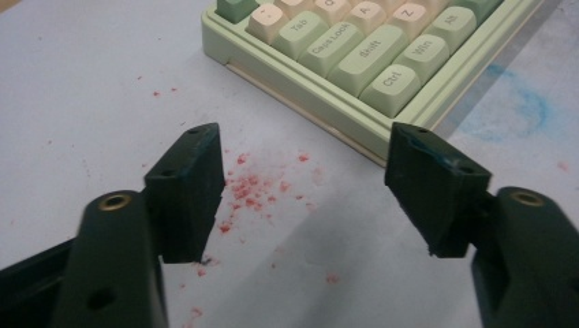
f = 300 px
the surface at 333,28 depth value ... 147 mm
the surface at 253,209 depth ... 139 mm
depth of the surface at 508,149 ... 133 mm
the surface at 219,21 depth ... 168 mm
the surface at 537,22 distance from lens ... 166 mm
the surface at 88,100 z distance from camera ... 198 mm
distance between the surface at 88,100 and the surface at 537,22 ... 279 mm
